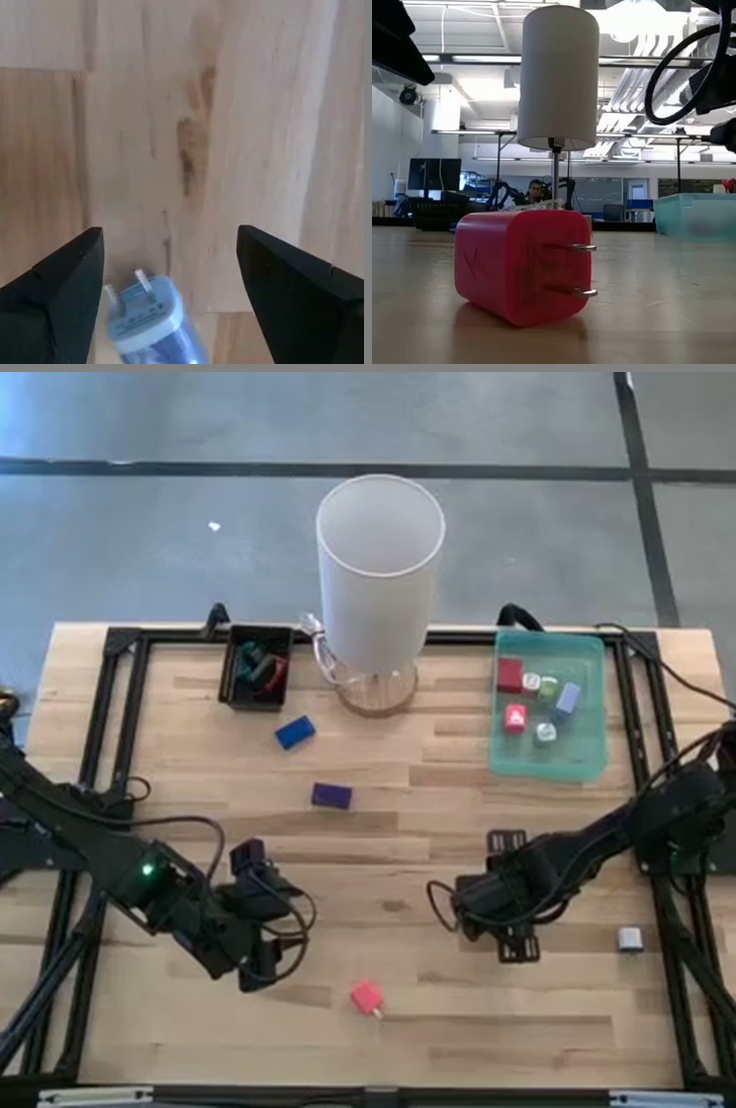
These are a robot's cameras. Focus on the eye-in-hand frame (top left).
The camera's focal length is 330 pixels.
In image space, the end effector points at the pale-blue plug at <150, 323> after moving down.
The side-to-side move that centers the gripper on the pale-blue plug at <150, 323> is 0.3in to the left.
